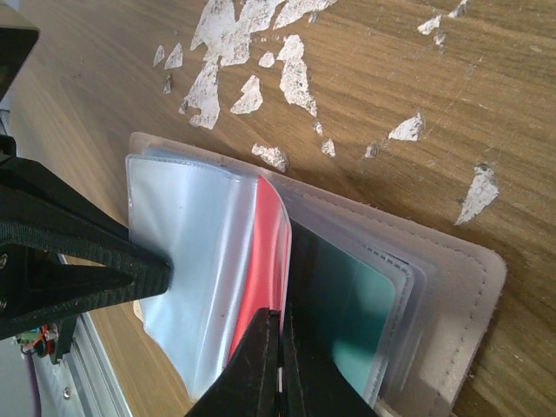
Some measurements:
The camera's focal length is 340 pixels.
From the lens, pixel (82, 14) is about 26 cm away.
Along the camera's viewing axis, pixel (170, 227) is 15 cm out.
Of pixel (152, 160) and pixel (97, 344), the one farther from the camera is pixel (97, 344).
As for pixel (306, 76) and pixel (439, 182), the farther away is pixel (306, 76).
